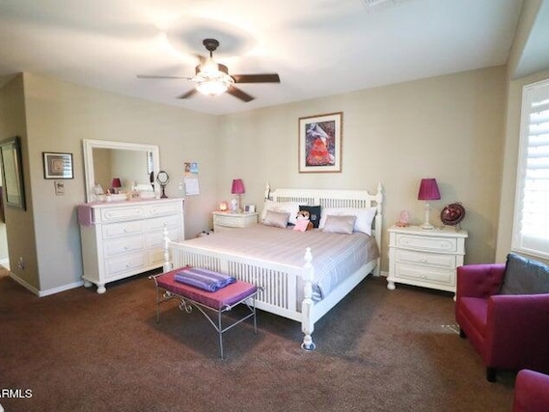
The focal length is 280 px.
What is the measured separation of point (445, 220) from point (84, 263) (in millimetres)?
4715

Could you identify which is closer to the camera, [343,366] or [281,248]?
[343,366]

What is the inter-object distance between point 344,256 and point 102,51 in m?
3.18

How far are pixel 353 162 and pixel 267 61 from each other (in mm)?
1973

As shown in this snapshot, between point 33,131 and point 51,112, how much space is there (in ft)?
1.07

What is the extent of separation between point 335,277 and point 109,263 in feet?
9.47

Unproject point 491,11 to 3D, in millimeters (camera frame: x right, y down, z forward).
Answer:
(1646, -1479, 2159)

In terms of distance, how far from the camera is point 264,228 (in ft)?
13.8

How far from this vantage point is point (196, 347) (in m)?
2.41

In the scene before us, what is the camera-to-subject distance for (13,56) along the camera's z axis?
279 centimetres

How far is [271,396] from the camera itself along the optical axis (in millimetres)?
1886

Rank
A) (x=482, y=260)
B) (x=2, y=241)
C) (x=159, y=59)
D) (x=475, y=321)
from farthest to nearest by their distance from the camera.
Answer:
(x=2, y=241), (x=482, y=260), (x=159, y=59), (x=475, y=321)

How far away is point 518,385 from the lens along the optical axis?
4.19 feet

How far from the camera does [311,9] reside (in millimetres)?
2102

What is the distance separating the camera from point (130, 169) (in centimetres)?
424

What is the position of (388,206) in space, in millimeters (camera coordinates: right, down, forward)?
(1610, 13, 4006)

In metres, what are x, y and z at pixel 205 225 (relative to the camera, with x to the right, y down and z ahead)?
(-1.37, 0.38, 5.51)

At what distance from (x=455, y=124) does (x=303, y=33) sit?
2303 millimetres

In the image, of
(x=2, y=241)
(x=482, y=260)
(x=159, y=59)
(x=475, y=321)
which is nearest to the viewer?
(x=475, y=321)

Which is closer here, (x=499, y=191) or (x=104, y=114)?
(x=499, y=191)

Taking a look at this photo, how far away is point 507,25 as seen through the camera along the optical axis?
2354 mm

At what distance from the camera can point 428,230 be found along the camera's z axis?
3.45 metres
